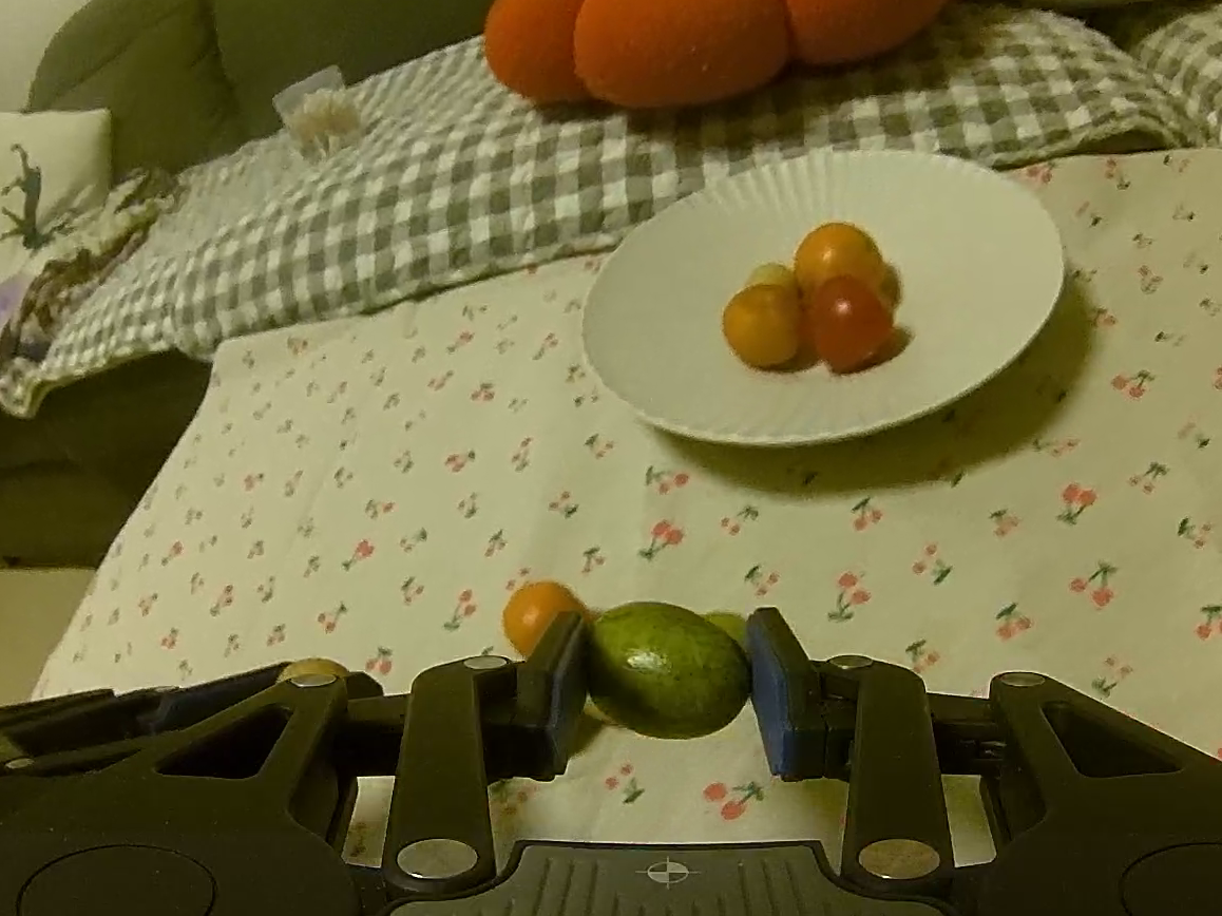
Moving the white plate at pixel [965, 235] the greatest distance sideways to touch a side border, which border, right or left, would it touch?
left
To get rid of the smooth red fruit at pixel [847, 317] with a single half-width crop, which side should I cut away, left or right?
right
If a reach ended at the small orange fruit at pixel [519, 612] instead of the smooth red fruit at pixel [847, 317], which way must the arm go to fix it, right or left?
right
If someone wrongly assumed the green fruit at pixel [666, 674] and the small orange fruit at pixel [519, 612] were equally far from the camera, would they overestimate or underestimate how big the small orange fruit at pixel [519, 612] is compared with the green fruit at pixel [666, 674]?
underestimate
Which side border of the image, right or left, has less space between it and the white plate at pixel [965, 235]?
right
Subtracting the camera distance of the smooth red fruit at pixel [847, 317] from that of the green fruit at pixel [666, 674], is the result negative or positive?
negative
